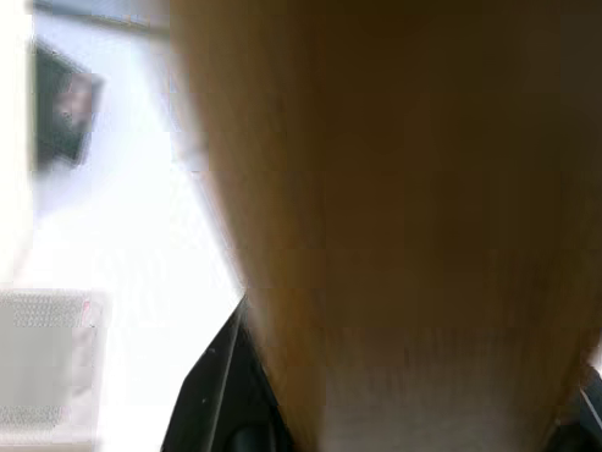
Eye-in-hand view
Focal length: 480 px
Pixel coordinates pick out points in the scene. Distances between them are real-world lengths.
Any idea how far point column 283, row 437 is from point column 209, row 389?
12 millimeters
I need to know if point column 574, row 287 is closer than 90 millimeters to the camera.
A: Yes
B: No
A
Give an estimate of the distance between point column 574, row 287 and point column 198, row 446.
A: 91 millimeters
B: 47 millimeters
B
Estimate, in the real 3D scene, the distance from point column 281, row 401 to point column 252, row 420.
5 millimeters
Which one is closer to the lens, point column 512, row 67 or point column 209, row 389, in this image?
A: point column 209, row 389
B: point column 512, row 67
B
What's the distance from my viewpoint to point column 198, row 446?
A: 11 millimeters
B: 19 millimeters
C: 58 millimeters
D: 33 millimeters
C
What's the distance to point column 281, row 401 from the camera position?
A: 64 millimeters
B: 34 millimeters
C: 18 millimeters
A
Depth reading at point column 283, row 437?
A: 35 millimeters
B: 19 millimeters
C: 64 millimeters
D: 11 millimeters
C
